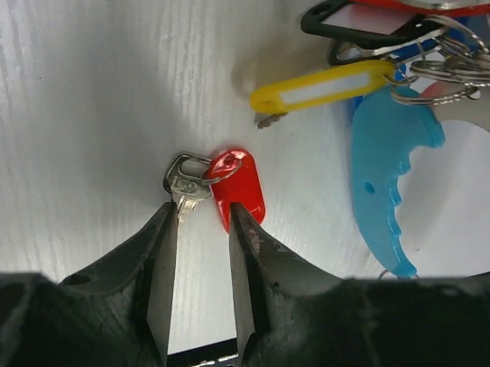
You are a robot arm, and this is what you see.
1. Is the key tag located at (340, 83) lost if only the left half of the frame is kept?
Yes
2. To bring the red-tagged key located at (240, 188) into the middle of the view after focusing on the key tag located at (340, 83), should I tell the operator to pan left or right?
Left
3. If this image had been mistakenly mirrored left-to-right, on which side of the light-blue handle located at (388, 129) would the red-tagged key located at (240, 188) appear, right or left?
Right
